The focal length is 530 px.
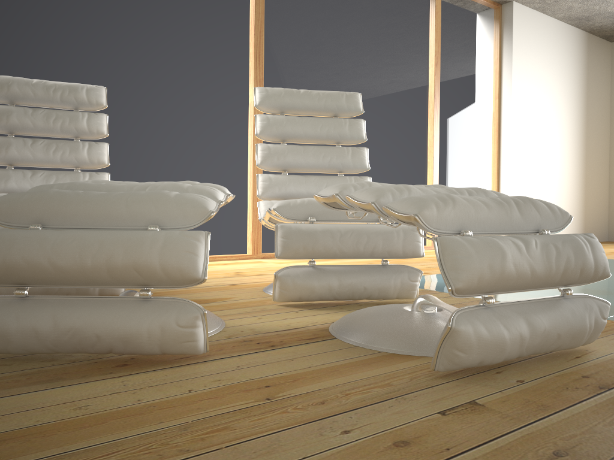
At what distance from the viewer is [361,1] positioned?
428cm

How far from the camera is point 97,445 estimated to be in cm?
79

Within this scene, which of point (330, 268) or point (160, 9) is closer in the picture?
point (330, 268)

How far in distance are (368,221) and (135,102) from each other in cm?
187

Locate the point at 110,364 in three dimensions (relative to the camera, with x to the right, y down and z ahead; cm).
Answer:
(-44, 34, 119)

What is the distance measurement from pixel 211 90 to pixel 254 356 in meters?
2.57

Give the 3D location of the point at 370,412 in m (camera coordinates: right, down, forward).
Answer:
(0.11, 0.35, 0.93)

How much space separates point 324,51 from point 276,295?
264 centimetres

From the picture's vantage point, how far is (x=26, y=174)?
2.37m

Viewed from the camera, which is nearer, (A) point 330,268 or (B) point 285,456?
(B) point 285,456

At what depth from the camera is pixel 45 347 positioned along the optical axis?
1.18 m

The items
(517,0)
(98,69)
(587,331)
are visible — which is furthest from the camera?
(517,0)

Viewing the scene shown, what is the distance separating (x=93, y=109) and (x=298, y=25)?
1.82 meters

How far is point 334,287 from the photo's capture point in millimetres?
1919

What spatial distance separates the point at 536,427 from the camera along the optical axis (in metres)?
0.87

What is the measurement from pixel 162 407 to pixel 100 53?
105 inches

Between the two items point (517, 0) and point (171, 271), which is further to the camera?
point (517, 0)

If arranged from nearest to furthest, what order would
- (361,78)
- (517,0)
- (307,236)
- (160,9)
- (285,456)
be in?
(285,456)
(307,236)
(160,9)
(361,78)
(517,0)

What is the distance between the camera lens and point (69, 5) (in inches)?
117

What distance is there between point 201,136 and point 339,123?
1.18 meters

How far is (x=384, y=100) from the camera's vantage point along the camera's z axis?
445 cm

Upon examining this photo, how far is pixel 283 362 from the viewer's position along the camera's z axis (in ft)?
4.03

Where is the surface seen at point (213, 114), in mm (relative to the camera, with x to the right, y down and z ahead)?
(-617, -662, 3518)
